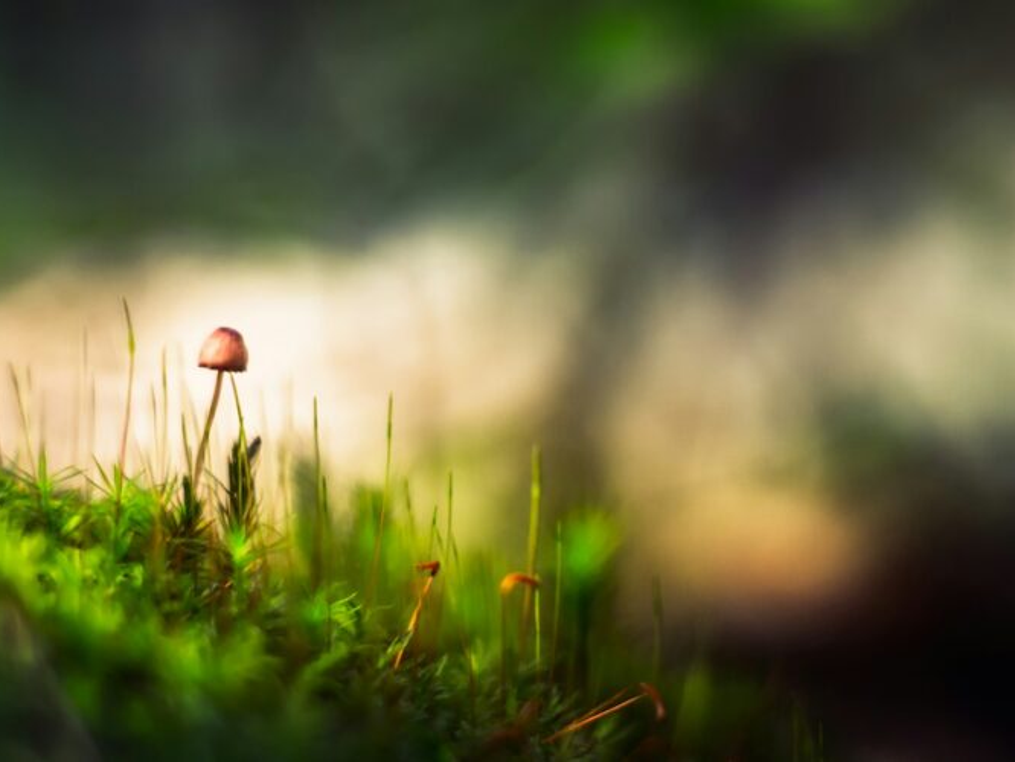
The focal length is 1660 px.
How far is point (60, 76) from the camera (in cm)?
38.3
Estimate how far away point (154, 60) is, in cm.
38.2
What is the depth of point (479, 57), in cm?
37.5
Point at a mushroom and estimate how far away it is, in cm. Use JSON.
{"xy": [221, 361], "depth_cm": 30.8}
